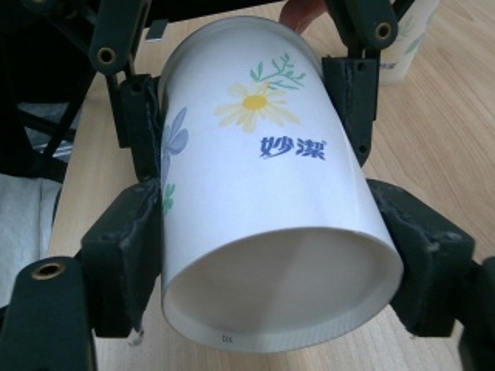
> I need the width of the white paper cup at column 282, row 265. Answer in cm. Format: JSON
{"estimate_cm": 4.6}
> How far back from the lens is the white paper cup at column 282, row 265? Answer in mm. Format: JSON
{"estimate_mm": 69}
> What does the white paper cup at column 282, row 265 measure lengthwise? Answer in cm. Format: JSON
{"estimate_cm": 9.2}
